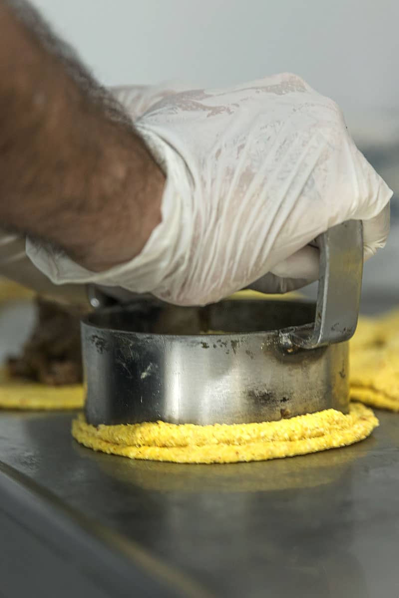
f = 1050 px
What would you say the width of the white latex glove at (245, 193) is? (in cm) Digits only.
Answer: 9.5
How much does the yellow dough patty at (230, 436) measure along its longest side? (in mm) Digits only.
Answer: 135
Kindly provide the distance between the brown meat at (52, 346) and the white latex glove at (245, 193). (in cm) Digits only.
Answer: 25.4
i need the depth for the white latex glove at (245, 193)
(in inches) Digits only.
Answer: 17.5
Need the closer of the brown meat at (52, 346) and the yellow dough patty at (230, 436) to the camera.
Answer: yellow dough patty
